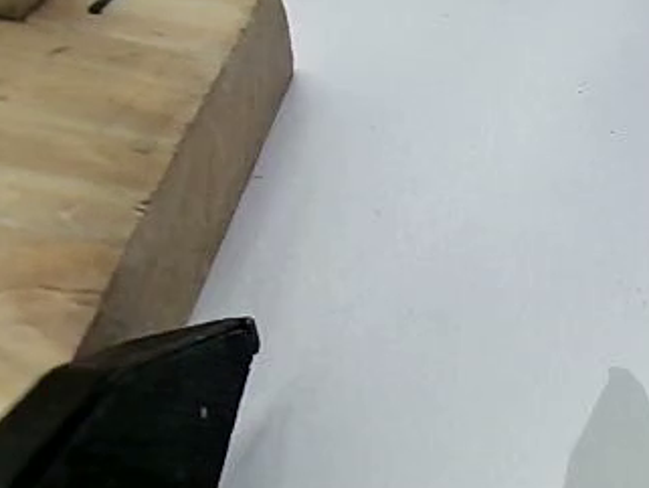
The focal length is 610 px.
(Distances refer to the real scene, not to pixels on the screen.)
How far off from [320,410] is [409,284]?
0.031 m

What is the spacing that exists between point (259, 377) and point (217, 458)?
21mm

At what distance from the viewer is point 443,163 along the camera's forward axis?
0.470 feet

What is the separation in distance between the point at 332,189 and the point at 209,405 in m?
0.061

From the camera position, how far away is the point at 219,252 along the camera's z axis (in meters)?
0.132

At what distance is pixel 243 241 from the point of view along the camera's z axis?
0.133 meters

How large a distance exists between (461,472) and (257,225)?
6.6 centimetres

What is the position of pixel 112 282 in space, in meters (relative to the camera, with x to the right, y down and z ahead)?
(-0.029, 0.006, 0.095)

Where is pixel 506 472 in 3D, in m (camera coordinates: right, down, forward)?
(0.030, 0.038, 0.097)

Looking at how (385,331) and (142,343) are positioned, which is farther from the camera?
(385,331)

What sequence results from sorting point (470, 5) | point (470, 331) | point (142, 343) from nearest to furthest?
1. point (142, 343)
2. point (470, 331)
3. point (470, 5)

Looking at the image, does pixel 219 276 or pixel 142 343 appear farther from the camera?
pixel 219 276

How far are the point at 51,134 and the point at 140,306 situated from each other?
0.033 meters

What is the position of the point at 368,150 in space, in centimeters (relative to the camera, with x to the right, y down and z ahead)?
(1.1, -2.2, 14.7)

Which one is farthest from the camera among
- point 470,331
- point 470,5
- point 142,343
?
point 470,5

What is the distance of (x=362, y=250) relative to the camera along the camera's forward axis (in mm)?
129

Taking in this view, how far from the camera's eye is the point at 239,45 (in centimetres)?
13.4

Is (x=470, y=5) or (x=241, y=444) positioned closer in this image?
(x=241, y=444)

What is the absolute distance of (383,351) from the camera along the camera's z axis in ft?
0.372

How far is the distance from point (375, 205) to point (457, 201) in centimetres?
1.8

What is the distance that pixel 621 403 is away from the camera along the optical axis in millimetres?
102

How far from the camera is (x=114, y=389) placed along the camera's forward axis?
7.2 centimetres

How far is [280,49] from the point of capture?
0.513ft
